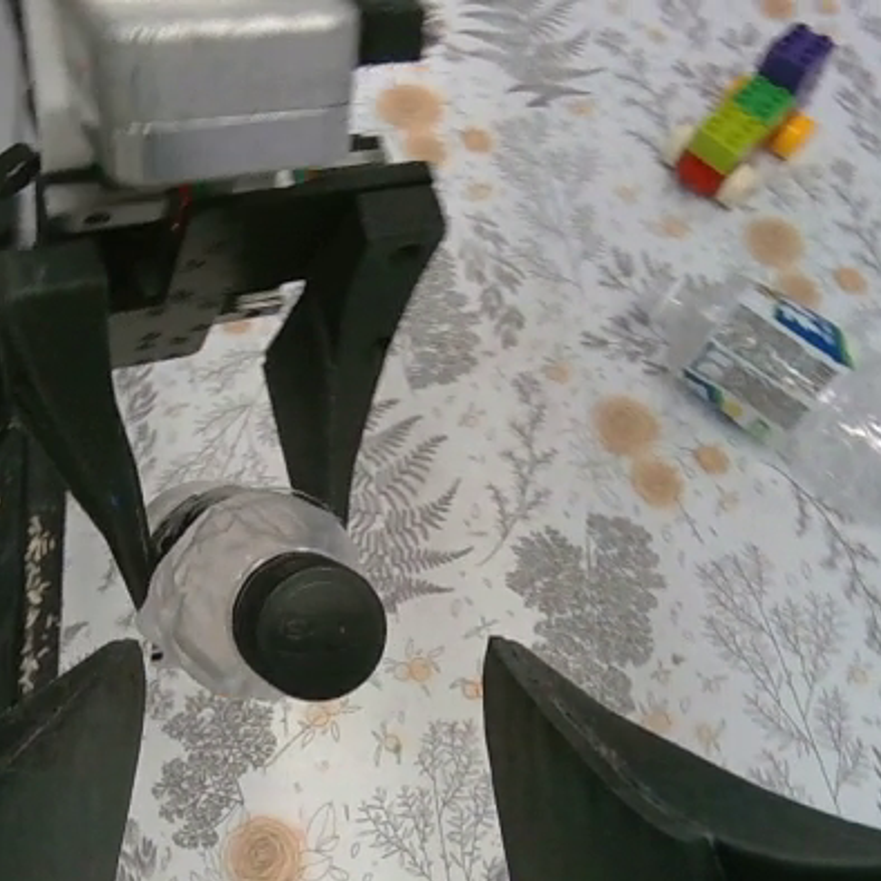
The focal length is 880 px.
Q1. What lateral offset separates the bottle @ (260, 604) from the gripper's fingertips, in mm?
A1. Left: 11 millimetres.

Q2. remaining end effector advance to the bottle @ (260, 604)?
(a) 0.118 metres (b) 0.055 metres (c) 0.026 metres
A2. c

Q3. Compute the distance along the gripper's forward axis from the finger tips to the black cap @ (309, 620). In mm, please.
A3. 23 millimetres.

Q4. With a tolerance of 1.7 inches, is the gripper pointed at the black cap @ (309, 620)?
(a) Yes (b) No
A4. a

